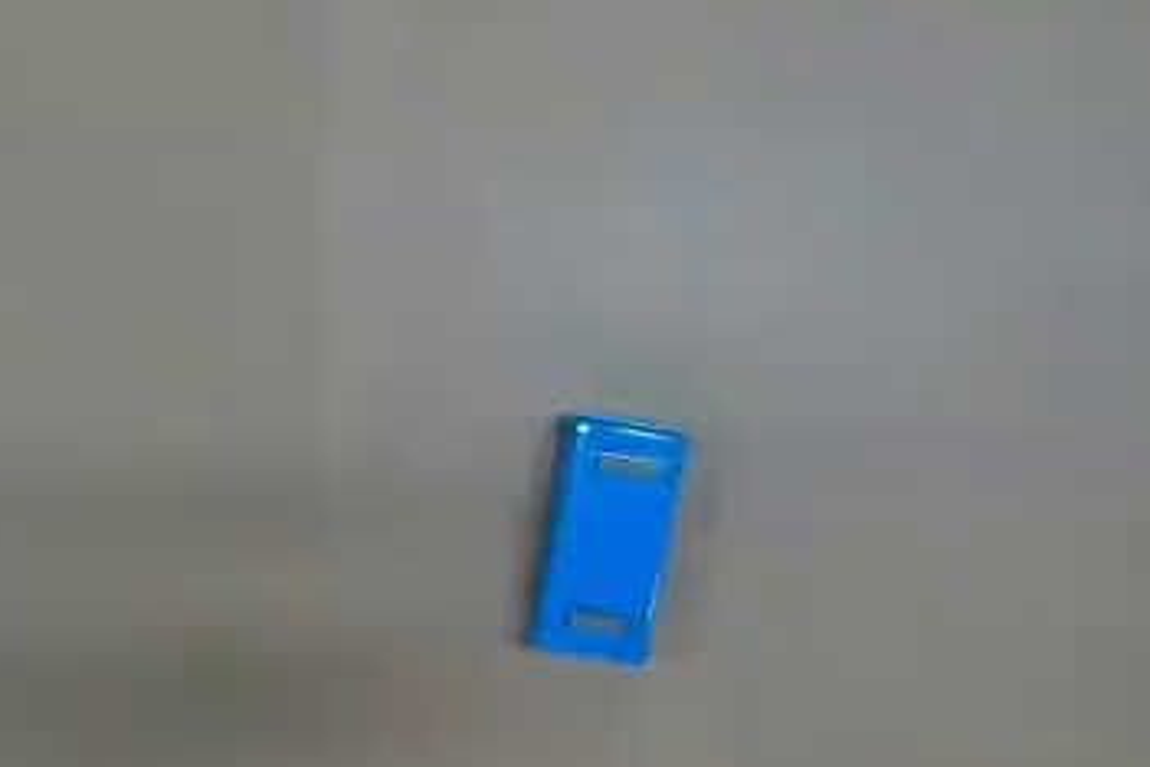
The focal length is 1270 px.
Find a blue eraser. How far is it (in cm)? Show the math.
Position in the image: (617, 467)
Endpoints: (588, 653), (625, 420)
Apparent size = √((625 - 588)² + (653 - 420)²) = 236 px
Physical size ≈ 10.7 cm
Distance = focal length × physical size / apparent size = 1270 × 10.7 / 236 = 57.6 cm
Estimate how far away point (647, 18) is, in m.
0.581
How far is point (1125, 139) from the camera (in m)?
0.592
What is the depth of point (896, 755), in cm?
61.9
